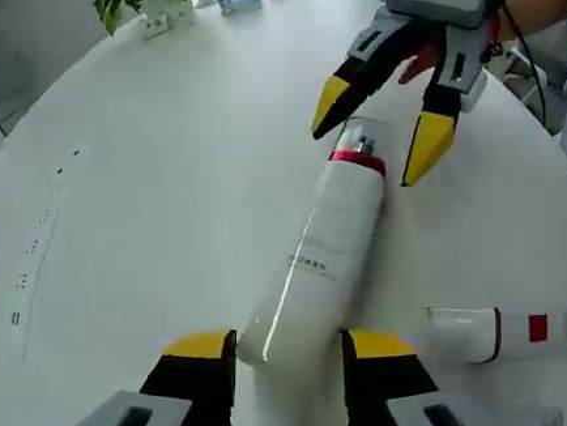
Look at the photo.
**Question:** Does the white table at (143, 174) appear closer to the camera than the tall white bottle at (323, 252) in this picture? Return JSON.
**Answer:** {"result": false}

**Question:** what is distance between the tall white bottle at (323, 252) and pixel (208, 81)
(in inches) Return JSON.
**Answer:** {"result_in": 12.1}

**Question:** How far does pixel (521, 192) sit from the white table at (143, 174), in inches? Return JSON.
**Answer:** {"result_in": 13.5}

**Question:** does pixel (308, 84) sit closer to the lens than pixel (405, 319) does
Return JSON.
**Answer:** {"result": false}

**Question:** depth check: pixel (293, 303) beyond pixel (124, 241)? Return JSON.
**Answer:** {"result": false}

